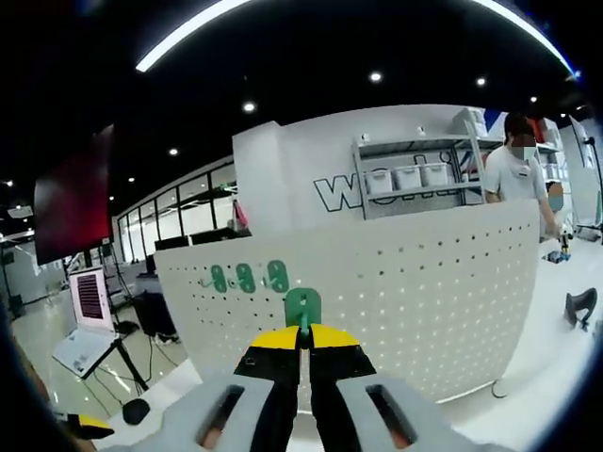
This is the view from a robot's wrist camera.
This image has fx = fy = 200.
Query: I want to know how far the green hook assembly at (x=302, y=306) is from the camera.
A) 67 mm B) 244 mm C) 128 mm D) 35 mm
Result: C)
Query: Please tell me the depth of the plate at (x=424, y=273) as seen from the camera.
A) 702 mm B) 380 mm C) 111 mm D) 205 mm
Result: D)
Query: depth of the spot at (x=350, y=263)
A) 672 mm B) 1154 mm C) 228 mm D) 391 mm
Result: C)
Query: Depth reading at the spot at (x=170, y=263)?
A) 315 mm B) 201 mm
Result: A)
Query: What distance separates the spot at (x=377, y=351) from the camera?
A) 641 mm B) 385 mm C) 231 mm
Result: C)
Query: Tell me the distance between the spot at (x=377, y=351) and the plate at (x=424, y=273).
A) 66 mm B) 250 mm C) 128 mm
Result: C)
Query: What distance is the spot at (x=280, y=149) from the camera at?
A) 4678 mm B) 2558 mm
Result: B)
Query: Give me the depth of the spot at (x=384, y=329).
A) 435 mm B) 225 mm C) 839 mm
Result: B)
